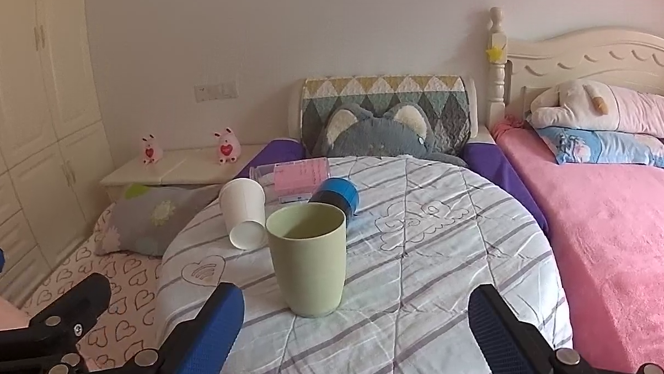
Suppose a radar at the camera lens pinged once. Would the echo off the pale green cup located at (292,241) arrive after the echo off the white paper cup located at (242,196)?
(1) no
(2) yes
1
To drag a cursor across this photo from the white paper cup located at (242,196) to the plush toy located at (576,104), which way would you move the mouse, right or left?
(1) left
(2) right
2
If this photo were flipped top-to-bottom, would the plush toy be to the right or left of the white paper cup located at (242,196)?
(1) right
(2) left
1
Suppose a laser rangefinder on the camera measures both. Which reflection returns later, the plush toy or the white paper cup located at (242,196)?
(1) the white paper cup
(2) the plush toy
2
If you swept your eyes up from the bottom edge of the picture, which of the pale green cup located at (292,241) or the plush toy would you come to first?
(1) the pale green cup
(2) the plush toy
1
